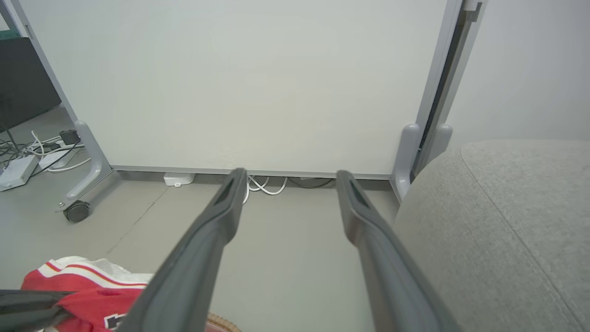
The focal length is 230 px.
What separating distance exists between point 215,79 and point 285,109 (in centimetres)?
18.7

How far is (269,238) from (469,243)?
0.463 meters

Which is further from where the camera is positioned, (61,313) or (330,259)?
(330,259)

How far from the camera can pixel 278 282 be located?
496 mm

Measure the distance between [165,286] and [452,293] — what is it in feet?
0.855

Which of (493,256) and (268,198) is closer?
(493,256)

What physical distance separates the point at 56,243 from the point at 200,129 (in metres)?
0.508

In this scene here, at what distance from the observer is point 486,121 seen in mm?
543

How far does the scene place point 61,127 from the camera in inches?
49.42

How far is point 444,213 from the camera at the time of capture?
0.258 m

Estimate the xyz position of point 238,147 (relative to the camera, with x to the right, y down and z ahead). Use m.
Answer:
(-0.161, -0.050, 0.664)

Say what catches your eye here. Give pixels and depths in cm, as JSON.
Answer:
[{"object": "seat", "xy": [507, 222], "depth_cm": 19.4}]

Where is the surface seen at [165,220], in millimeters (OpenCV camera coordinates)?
(-373, 165, 654)

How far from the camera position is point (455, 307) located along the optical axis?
20.3 centimetres

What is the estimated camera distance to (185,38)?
507mm

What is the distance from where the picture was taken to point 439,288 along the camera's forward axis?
0.231 metres

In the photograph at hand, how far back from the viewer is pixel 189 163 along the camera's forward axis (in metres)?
0.719
